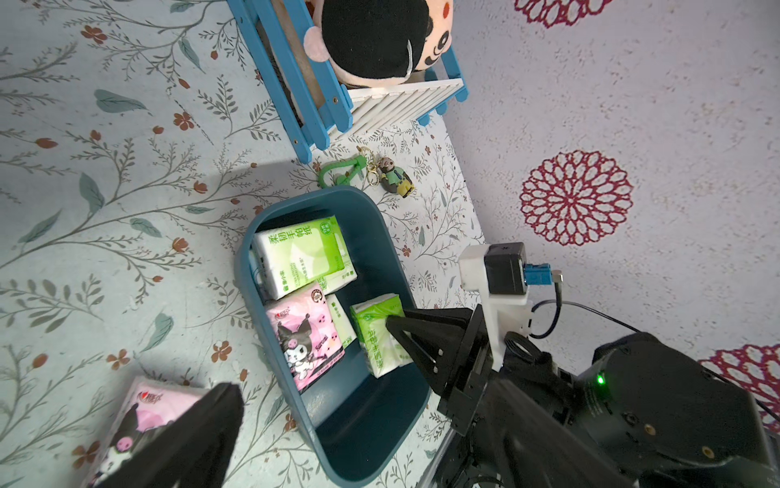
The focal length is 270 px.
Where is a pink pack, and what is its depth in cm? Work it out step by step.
Pixel: (299, 316)
Edge pixels: (291, 293), (323, 373)
Size in the image = √((323 - 291)² + (373 - 293)²) = 86 px
True size ≈ 7.3 cm
Depth = focal length × true size / size in the image = 270 × 7.3 / 86 = 22.9 cm
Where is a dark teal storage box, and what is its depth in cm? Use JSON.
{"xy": [356, 414], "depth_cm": 30.8}
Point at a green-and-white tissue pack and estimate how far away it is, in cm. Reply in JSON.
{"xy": [386, 353], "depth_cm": 28.6}
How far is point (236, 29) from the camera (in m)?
0.317
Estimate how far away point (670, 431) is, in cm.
15.2
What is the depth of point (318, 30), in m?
0.255
